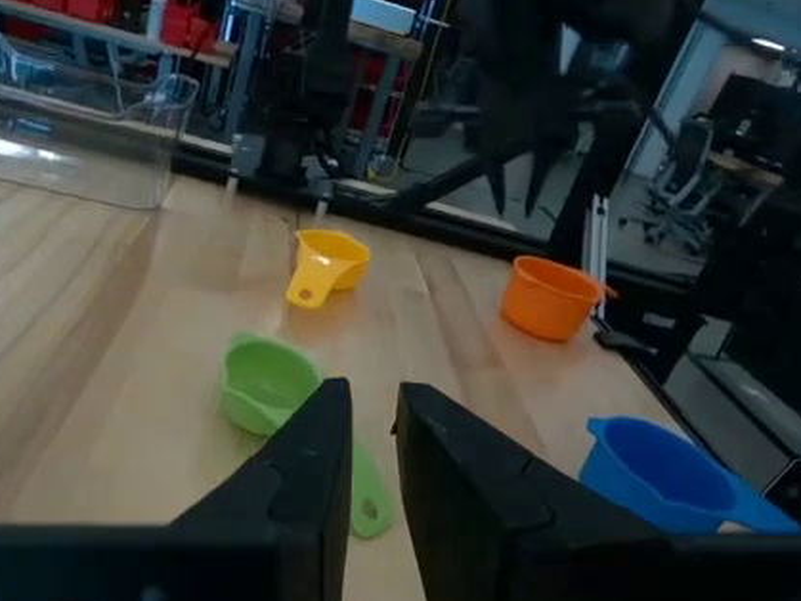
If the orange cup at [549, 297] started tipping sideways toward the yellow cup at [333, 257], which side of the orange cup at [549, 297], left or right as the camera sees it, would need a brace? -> Left.
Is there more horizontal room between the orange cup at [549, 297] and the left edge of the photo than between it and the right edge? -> Yes.
